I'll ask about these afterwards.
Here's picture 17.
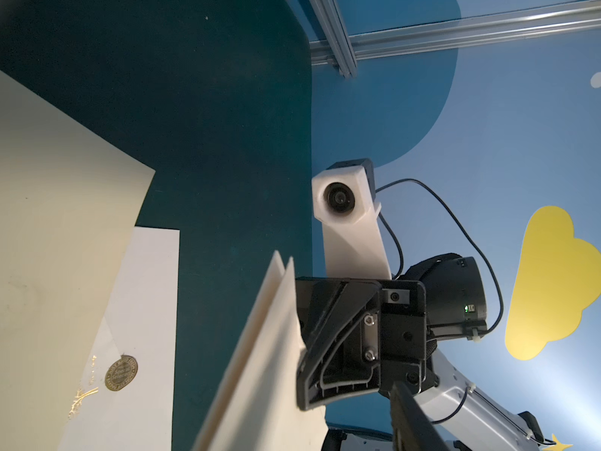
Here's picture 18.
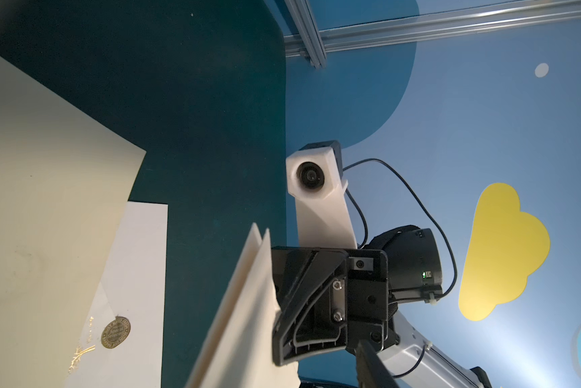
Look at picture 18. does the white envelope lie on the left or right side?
Left.

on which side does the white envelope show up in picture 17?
Left.

